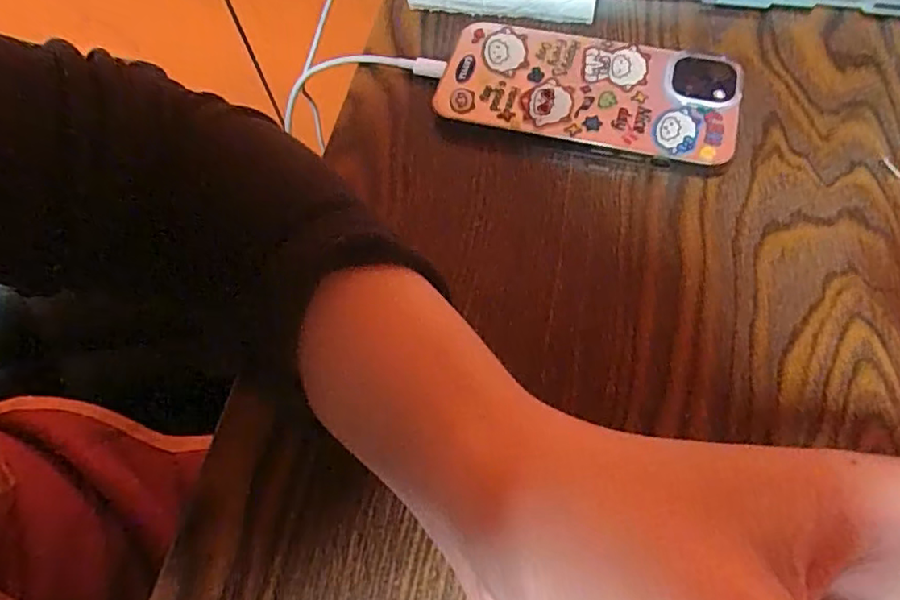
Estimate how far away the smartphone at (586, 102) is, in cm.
28.5
